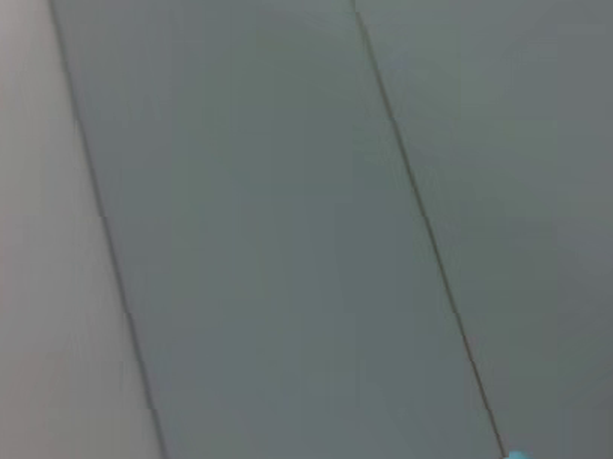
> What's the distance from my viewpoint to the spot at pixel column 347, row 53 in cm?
63.3 cm
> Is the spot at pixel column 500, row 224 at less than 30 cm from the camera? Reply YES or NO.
NO
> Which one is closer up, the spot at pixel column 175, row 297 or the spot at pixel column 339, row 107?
The spot at pixel column 339, row 107
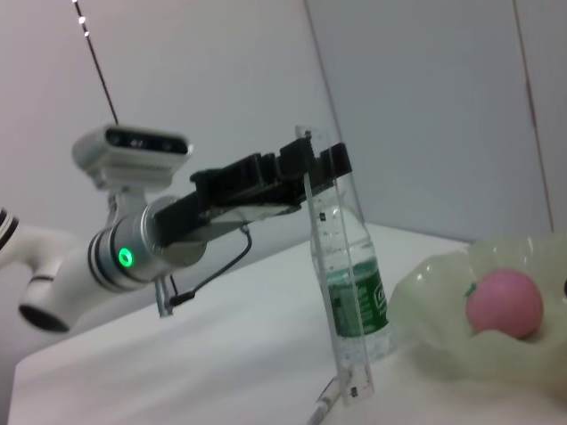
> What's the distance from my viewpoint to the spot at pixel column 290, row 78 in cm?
91.4 cm
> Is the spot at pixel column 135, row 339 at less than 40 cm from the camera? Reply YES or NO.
NO
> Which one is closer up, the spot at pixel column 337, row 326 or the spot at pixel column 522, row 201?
The spot at pixel column 337, row 326
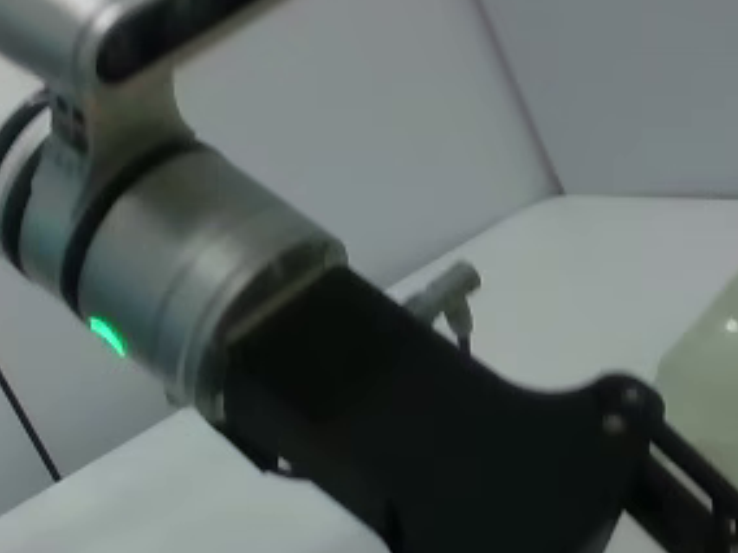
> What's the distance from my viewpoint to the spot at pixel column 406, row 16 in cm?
93.9 cm
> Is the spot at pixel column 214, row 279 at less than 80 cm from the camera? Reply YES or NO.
YES
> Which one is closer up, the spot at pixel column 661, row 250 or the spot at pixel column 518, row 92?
The spot at pixel column 661, row 250
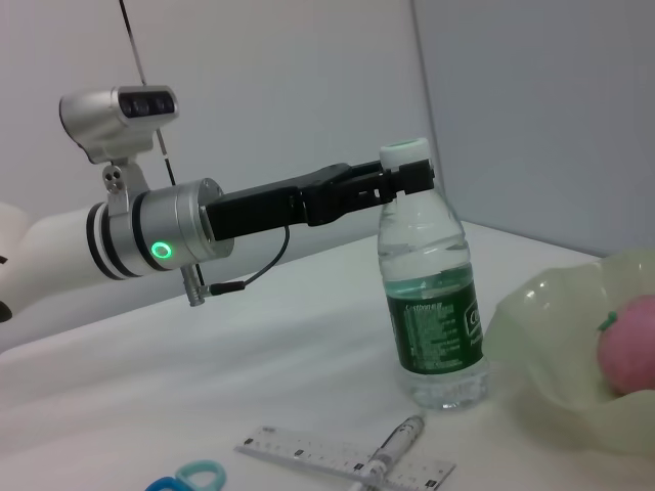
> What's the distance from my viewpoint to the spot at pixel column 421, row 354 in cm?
40.8 cm
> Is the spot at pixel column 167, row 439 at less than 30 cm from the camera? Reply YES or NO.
NO
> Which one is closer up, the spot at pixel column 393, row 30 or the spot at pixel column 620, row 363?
The spot at pixel column 620, row 363
